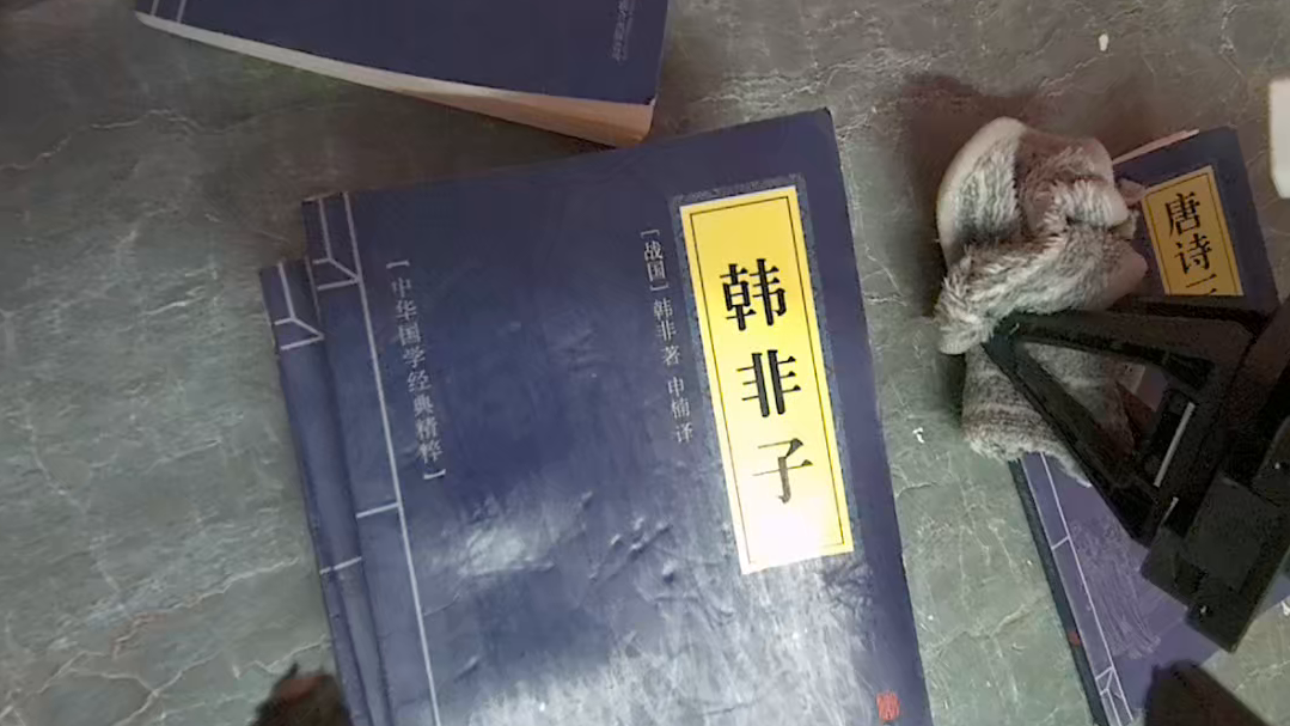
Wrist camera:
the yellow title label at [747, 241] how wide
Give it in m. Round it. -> That'd be about 0.03 m.
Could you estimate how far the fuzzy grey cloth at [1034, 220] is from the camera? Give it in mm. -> Roughly 268 mm.
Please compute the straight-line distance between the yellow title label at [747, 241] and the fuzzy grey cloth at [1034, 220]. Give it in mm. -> Roughly 115 mm in a straight line.
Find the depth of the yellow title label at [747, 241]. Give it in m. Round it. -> 0.20 m from the camera.
